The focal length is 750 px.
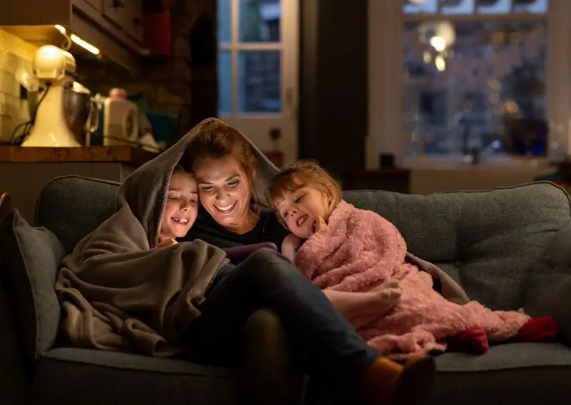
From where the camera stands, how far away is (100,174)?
2904 mm

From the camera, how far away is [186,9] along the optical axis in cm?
463

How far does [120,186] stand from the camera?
209 cm

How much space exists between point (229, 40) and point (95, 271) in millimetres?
2993

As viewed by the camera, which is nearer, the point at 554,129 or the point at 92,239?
the point at 92,239

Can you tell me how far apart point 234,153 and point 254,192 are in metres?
0.14

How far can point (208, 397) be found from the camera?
1.57 metres

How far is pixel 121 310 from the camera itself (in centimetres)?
181

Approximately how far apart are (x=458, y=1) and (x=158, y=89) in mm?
1888

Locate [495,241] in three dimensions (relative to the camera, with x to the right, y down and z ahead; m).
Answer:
(0.61, 0.11, 2.17)

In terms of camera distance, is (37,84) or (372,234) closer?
(372,234)

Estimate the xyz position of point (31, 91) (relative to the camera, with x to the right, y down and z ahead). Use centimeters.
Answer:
(-112, -49, 332)

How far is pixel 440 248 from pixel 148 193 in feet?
2.81

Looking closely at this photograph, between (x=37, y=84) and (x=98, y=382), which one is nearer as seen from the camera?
(x=98, y=382)

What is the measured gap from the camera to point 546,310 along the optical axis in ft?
6.21

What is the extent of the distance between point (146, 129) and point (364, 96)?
1.25m

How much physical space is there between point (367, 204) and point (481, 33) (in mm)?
2709

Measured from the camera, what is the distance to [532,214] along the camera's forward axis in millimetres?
2184

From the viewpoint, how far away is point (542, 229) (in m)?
2.16

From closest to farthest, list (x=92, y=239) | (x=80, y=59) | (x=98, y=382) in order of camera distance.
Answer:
(x=98, y=382) → (x=92, y=239) → (x=80, y=59)

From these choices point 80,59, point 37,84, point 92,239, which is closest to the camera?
point 92,239

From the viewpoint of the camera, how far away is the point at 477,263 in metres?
2.17

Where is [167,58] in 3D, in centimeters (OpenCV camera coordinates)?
(-71, -86, 452)
